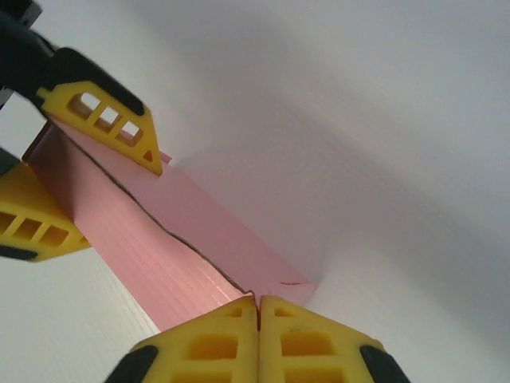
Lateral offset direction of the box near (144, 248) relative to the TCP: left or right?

left

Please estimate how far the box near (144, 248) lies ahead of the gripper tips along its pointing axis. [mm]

31

